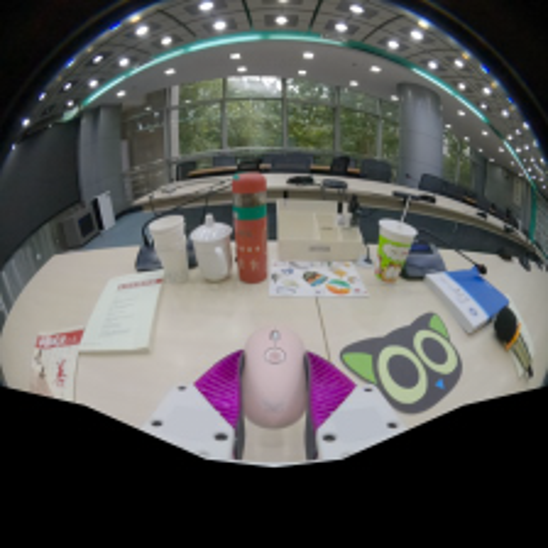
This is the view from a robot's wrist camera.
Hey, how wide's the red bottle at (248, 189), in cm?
5.6cm.
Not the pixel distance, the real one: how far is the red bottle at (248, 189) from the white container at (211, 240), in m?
0.120m.
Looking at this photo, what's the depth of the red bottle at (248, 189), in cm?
35.9cm.
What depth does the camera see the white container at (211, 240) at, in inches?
15.6in.
